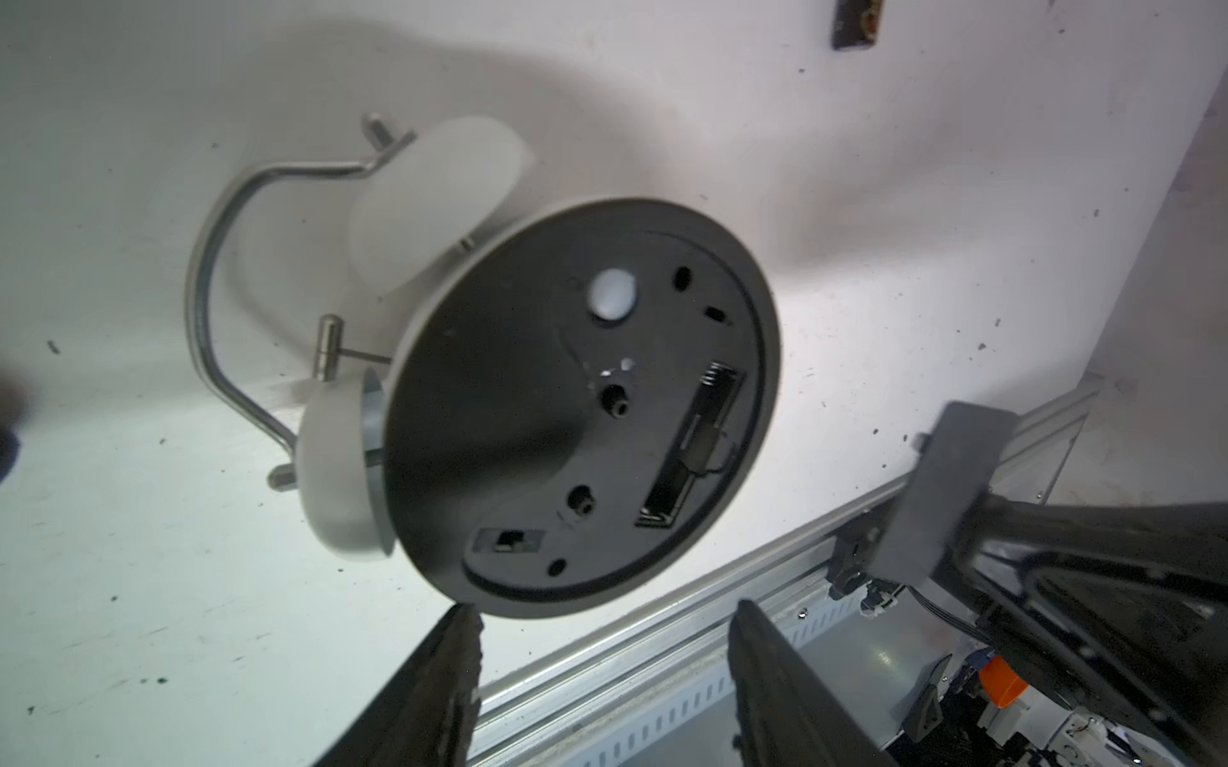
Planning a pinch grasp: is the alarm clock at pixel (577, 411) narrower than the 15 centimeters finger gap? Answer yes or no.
yes
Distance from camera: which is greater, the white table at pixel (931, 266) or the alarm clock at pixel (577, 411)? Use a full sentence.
Of the pair the white table at pixel (931, 266) and the alarm clock at pixel (577, 411), the one farther out is the white table.
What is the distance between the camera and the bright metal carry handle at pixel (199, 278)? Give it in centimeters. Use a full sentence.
The range from the camera to the bright metal carry handle at pixel (199, 278) is 11.0 centimeters.
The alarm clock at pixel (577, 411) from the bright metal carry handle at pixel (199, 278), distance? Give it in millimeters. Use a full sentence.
The 3D distance between the alarm clock at pixel (577, 411) and the bright metal carry handle at pixel (199, 278) comes to 102 millimeters.
